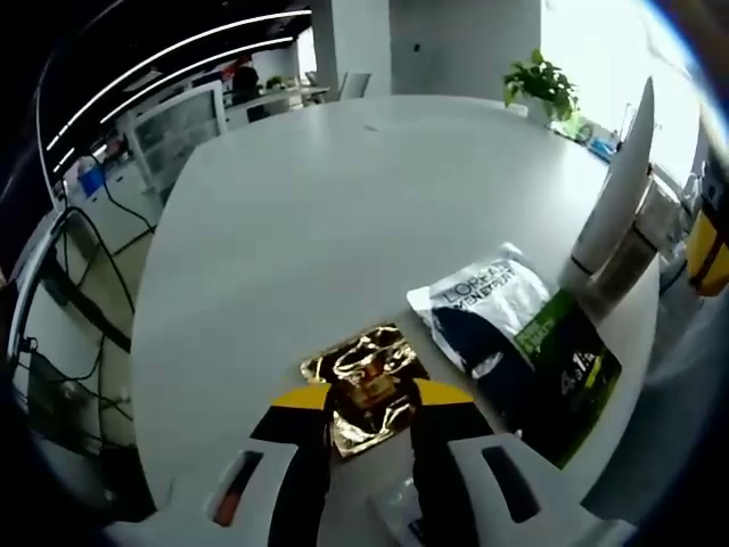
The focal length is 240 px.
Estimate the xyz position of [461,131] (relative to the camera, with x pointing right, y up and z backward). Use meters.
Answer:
(0.208, 0.317, -0.447)

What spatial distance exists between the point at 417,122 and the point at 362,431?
0.603 m

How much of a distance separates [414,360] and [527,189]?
0.287 m

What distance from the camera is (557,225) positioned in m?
0.213

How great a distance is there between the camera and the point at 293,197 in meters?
0.261

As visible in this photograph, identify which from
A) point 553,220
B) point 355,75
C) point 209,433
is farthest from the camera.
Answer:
point 355,75

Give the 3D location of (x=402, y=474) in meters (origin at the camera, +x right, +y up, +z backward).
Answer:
(0.017, -0.100, -0.088)

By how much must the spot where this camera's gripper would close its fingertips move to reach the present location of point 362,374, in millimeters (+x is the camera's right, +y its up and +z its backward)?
(-1, -6, -2)

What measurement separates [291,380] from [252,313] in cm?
6.0

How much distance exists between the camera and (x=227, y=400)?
4.52 inches

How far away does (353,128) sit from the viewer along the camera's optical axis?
0.466m

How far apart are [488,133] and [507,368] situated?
0.550 m

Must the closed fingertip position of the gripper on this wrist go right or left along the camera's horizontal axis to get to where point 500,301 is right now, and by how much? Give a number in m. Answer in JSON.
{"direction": "right", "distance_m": 0.094}

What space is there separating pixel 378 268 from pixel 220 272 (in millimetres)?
140

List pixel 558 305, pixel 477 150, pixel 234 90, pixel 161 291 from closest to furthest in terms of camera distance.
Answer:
1. pixel 558 305
2. pixel 161 291
3. pixel 477 150
4. pixel 234 90

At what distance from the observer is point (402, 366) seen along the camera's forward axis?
0.423 feet

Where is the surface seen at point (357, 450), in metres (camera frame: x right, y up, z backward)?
(-0.006, -0.090, -0.099)

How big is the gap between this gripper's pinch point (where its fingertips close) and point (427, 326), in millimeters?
47

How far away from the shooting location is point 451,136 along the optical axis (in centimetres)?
41.5

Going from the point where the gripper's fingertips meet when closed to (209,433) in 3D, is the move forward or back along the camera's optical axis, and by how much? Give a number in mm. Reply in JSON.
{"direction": "back", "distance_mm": 26}

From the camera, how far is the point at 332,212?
23.4 cm

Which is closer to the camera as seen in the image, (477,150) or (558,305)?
(558,305)

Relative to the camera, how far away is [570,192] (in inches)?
10.73

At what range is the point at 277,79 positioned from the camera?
315.6 centimetres

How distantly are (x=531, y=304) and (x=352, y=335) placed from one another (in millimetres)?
128

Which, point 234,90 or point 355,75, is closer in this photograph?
point 355,75

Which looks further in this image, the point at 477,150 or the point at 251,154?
the point at 251,154
